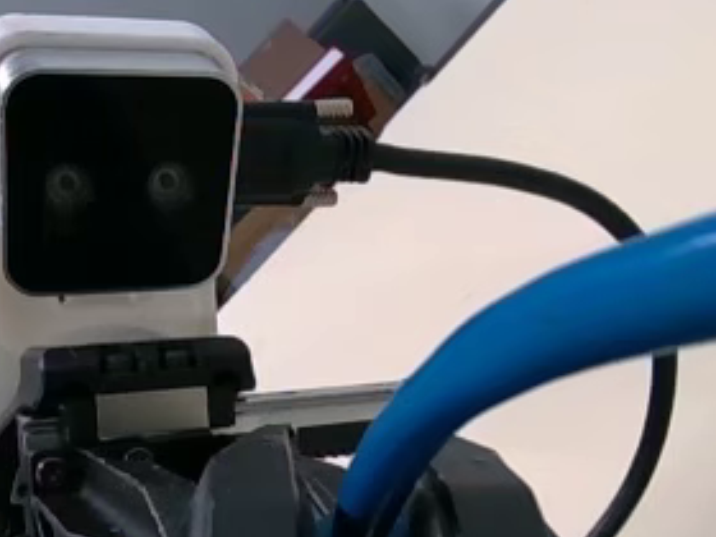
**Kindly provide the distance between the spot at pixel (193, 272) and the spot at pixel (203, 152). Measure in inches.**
around 0.9 inches

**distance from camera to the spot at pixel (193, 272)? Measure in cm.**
around 18.3 centimeters

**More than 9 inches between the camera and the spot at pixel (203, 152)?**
no

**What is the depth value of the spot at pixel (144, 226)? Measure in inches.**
around 6.8 inches

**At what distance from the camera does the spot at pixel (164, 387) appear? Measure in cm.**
around 15.9 centimeters

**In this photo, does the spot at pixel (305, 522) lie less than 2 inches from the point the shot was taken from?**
no

